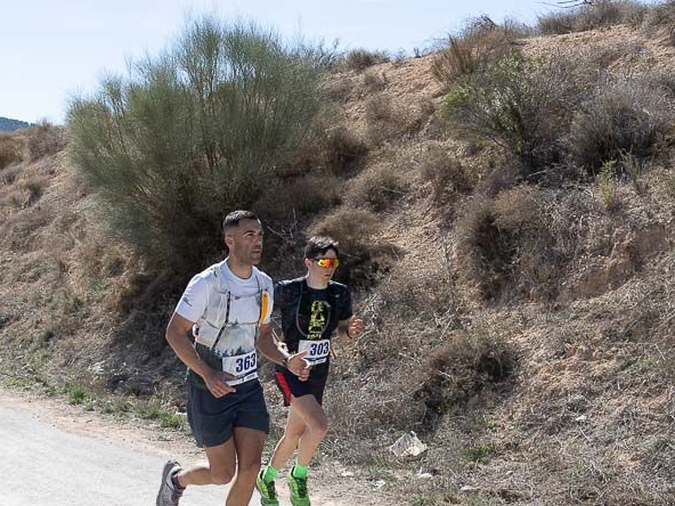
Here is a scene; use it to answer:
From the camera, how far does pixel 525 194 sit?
39.4 ft

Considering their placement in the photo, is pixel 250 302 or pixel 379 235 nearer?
pixel 250 302

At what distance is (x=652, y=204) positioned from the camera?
11.0 m

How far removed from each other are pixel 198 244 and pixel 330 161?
9.63 ft

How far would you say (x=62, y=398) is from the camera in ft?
40.4

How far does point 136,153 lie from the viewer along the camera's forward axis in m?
16.2

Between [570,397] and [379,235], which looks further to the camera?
[379,235]

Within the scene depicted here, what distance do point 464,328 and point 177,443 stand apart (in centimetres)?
343

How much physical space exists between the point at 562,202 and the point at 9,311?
11250 mm

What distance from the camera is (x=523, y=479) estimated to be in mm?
7848

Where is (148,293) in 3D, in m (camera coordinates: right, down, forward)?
(-3.08, 0.65, 15.48)

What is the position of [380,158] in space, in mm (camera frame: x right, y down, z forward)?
(672, -1532, 16121)

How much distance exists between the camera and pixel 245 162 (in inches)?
607

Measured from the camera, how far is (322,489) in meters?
7.84

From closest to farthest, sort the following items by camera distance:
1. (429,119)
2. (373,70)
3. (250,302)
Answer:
(250,302) → (429,119) → (373,70)

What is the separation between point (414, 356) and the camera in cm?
1061

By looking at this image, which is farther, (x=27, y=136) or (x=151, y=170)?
(x=27, y=136)

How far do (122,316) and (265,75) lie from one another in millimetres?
4684

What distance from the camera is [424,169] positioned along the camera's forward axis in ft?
47.3

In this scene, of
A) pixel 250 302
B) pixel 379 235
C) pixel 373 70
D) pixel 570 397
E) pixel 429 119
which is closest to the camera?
pixel 250 302

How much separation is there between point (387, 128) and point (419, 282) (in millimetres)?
5702

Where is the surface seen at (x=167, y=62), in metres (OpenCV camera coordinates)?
(-2.95, -3.30, 16.62)

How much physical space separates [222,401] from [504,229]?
6.94 metres
